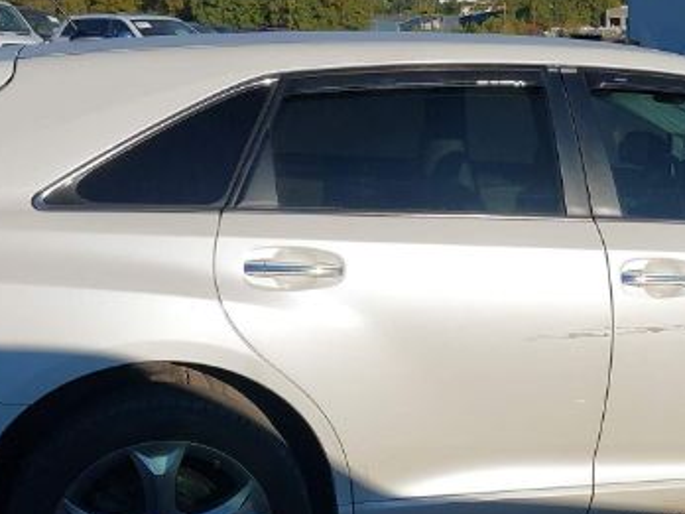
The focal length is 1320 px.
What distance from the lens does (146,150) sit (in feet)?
11.9

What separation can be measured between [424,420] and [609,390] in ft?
1.75

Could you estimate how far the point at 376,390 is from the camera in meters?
3.56

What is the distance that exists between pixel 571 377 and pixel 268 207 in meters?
0.95

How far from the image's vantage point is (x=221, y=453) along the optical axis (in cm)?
348

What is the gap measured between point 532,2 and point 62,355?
56747 mm

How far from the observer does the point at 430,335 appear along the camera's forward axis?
11.7 ft

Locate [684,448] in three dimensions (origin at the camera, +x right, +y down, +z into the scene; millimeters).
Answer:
(996, 558, 3765)

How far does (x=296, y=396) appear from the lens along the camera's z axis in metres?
3.53

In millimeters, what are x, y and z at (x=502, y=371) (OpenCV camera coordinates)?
(439, 313, 3600)

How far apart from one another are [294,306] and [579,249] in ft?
2.65

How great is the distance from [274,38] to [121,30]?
25817 millimetres

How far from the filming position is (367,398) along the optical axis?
11.7 ft

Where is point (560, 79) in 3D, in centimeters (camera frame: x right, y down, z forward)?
(64, -53, 389)

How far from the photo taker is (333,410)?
140 inches

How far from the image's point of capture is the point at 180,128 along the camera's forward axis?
3662 mm

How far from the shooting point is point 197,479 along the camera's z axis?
358 centimetres

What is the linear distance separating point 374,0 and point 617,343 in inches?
2197
